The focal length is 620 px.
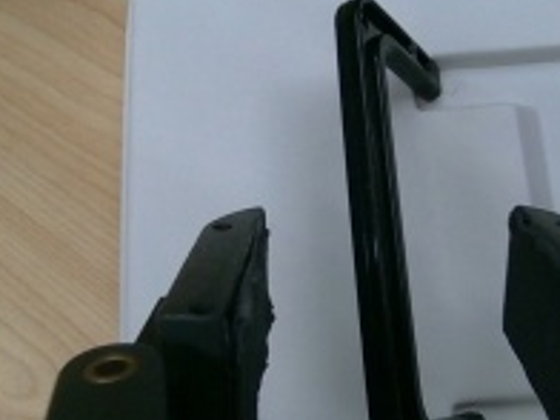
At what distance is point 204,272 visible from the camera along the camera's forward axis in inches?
3.26

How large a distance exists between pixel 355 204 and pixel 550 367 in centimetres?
4.9

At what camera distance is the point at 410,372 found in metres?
0.112

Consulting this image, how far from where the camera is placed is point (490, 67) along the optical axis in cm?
17.4

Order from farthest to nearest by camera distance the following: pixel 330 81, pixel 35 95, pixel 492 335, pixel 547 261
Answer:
pixel 35 95 > pixel 330 81 > pixel 492 335 > pixel 547 261

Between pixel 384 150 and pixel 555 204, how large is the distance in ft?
0.220

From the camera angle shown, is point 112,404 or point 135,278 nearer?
point 112,404

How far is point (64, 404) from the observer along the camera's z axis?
0.064 metres

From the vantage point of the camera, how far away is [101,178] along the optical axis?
20.5 cm

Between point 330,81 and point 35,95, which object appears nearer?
point 330,81

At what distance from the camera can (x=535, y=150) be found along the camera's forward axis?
0.543 ft

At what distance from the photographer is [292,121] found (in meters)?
0.173

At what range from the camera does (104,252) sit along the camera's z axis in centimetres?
19.8

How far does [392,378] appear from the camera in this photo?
4.33 inches

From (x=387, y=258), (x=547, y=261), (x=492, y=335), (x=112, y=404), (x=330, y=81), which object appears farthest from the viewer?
(x=330, y=81)

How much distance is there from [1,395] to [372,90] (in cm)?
14.3

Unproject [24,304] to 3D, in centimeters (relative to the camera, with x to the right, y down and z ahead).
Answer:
(-7.7, 2.9, 19.7)

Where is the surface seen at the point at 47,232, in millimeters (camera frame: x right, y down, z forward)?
(-72, 7, 202)

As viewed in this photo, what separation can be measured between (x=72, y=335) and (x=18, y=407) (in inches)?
0.98

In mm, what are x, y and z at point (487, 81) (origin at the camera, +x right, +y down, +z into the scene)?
(60, -37, 173)

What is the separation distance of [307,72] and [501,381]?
97 mm

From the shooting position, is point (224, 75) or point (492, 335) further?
point (224, 75)

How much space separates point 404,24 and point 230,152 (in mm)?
62
